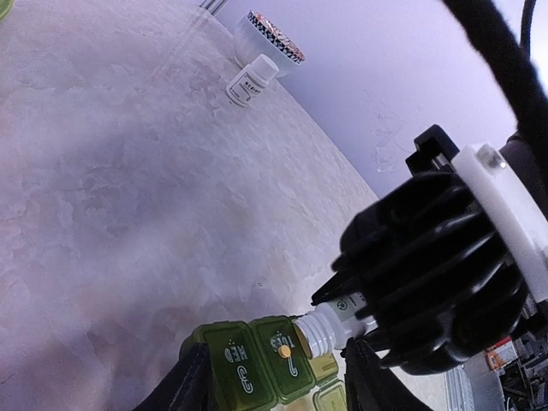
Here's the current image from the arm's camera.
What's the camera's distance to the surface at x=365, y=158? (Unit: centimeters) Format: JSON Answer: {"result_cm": 64.3}
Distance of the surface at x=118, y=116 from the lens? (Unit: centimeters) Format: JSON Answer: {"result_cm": 17.3}
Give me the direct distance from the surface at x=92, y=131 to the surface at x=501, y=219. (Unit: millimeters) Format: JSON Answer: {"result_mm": 186}
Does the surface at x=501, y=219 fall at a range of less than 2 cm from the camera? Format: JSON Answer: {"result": false}
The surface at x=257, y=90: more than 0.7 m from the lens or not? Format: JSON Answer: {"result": false}
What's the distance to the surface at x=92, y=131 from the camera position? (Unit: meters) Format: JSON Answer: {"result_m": 0.149}
